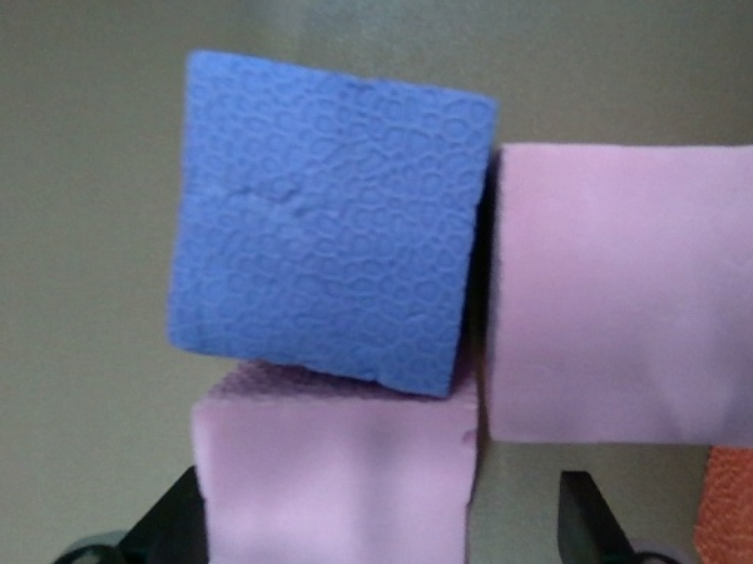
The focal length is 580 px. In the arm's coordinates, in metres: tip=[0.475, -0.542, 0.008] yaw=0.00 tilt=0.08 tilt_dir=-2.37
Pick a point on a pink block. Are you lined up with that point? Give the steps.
Pink block: at (658, 291)
Where the gripper would land: (391, 501)
Error right in the image ≈ 0.058 m
Error up in the image ≈ 0.068 m
Image right, in the arm's axes = (cos(yaw), sin(yaw)) = (cos(0.00), sin(0.00)) = (1.000, 0.000)
Image up, in the arm's axes = (-sin(yaw), cos(yaw)) = (0.000, 1.000)
Move = error right × image right + error up × image up = 0.058 × (1.000, 0.000) + 0.068 × (0.000, 1.000) = (0.058, 0.068) m
Goal = tip + move = (0.475, -0.542) + (0.058, 0.068) = (0.533, -0.474) m
Length of the move = √(0.058² + 0.068²) = 0.089 m
Lined up (within 0.02 m)? 0.089 ≥ 0.02, so no
